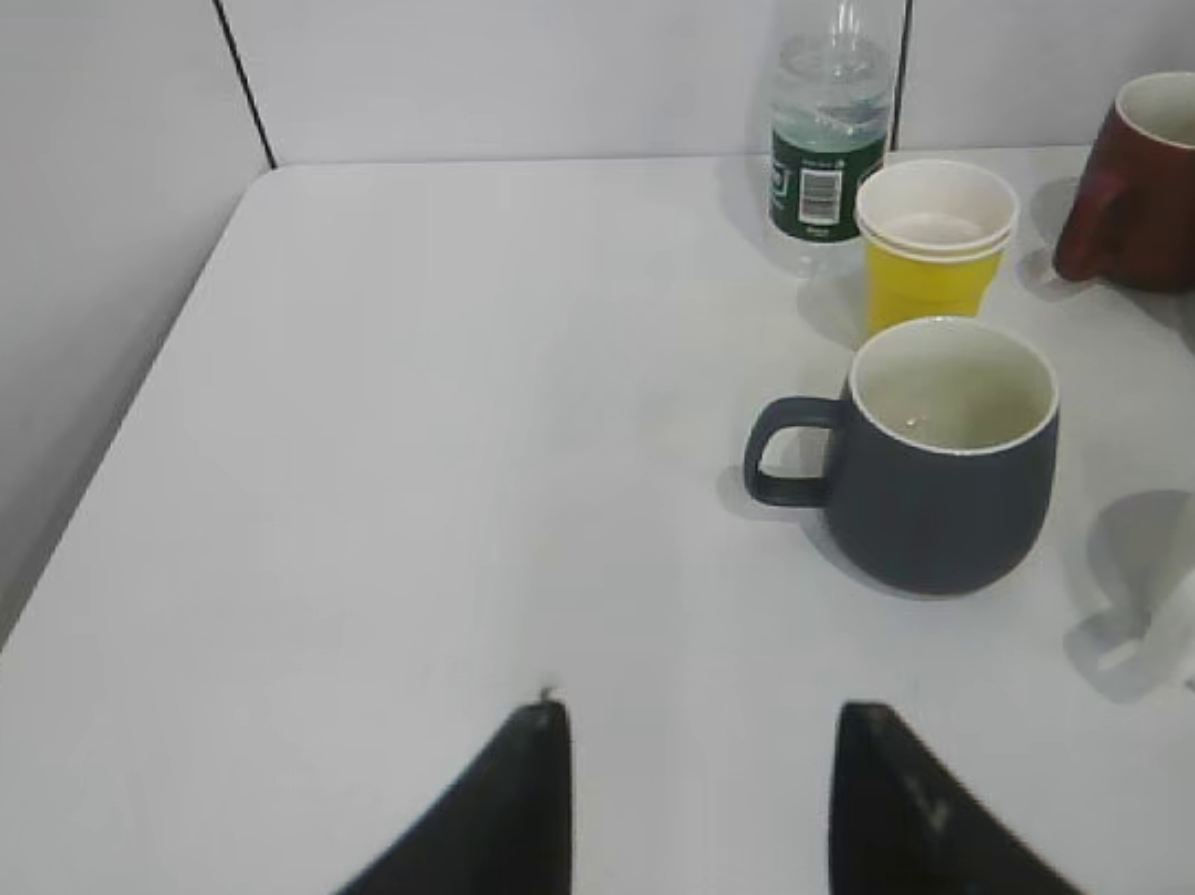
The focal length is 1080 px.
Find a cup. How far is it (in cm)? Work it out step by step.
Position in the image: (931, 493)
Opposite edges: (849, 552), (996, 329)
Size in the image = √((996 − 849)² + (552 − 329)²) = 267 px
Physical size ≈ 10.5 cm
Depth = focal length × physical size ÷ size in the image = 1080 × 10.5 ÷ 267 = 42.5 cm
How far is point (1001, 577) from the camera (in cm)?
43.6
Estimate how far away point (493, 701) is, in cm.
41.0
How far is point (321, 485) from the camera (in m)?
0.49
